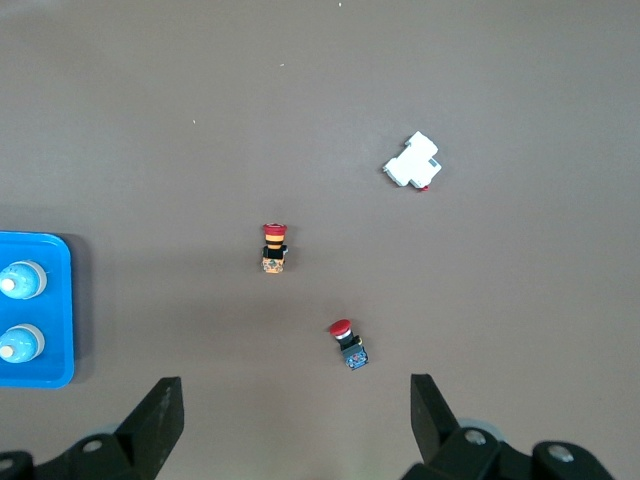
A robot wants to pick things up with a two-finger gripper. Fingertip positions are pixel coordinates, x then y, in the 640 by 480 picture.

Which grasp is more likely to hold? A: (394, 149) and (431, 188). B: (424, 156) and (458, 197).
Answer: A

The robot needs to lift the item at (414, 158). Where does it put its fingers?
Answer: [[404, 136], [420, 190]]

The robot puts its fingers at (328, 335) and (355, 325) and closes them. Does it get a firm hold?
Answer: Yes

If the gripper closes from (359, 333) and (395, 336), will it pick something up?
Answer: No

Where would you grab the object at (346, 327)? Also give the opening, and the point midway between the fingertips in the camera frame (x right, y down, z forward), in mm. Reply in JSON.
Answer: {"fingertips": [[335, 349], [365, 334]], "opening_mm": 56, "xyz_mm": [48, 170, 656]}

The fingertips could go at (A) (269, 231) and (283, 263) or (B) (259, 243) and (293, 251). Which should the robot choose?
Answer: B

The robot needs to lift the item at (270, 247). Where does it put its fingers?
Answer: [[258, 246], [293, 248]]

